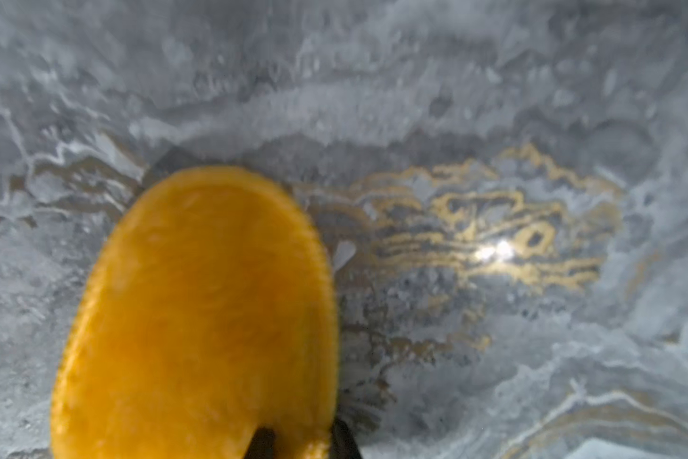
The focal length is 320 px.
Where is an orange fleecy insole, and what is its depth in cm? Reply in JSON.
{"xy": [200, 352], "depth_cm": 8.6}
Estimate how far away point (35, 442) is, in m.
0.119
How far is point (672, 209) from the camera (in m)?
0.067
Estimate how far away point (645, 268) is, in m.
0.071
